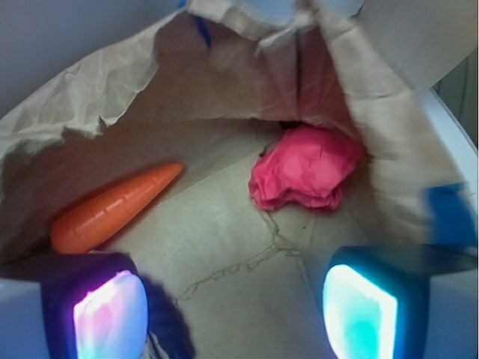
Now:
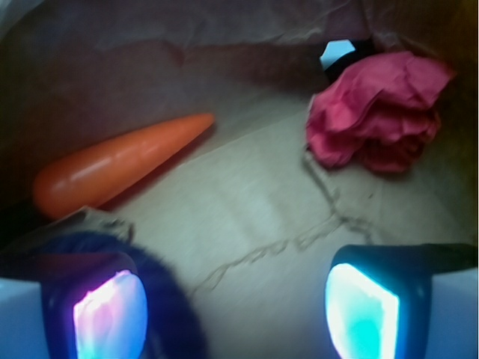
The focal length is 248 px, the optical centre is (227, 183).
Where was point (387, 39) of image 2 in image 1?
[313, 120]
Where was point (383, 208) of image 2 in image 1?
[313, 236]
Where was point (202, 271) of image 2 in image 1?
[181, 287]
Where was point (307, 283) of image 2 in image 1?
[253, 293]
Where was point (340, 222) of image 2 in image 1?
[278, 250]
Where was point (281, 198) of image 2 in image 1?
[237, 230]
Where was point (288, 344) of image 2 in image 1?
[239, 333]
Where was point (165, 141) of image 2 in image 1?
[144, 193]
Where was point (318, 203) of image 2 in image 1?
[264, 233]
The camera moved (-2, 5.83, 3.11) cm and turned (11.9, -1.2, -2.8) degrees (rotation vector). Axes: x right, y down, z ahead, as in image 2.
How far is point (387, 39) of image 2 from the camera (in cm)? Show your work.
In image 1: (313, 120)
Lens distortion: too large to triangulate
Depth ≈ 9.9 cm
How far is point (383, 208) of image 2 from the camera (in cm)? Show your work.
In image 1: (313, 236)
Lens distortion: too large to triangulate
Depth ≈ 12.0 cm
